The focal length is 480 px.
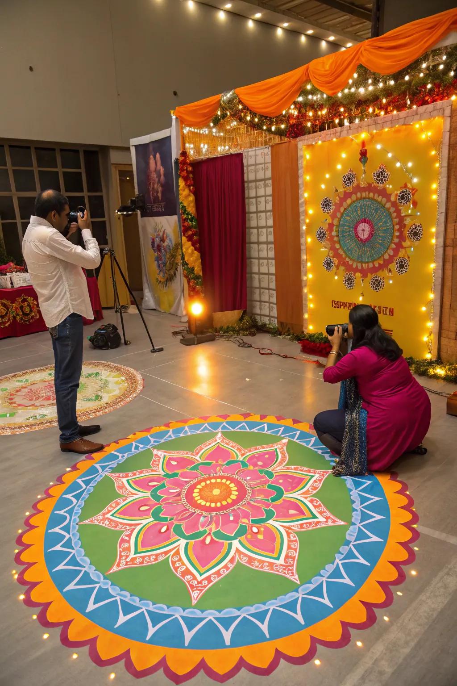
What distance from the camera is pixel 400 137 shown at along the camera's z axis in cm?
420

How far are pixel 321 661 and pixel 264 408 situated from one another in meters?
2.20

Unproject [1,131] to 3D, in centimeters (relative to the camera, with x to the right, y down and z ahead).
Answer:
(-332, -310, 702)

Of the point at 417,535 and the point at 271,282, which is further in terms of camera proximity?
the point at 271,282

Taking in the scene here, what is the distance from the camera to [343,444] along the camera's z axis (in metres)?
2.77

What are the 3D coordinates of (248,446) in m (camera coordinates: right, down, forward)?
(0.13, 0.69, 3.20)

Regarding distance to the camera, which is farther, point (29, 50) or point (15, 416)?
point (29, 50)

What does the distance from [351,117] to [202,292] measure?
102 inches

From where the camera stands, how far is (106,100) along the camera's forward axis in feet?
26.1

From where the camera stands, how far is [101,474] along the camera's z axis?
297 centimetres

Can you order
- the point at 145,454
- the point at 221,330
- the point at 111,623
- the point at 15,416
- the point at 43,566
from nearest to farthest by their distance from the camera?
the point at 111,623 < the point at 43,566 < the point at 145,454 < the point at 15,416 < the point at 221,330

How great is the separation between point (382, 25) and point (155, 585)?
22.0ft

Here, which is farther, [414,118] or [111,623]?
[414,118]

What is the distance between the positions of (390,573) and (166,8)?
31.6 feet

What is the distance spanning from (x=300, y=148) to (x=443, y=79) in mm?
1571

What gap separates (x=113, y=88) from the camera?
8.02 m

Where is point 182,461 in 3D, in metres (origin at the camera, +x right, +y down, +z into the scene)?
(-0.29, 0.75, 3.06)

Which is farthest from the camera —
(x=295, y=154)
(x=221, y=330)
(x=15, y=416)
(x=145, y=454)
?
(x=221, y=330)

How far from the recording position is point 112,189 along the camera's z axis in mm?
8469

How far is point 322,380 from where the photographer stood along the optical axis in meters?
4.37

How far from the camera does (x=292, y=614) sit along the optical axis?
72.7 inches

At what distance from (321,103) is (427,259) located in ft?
6.29

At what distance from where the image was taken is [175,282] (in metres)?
7.22
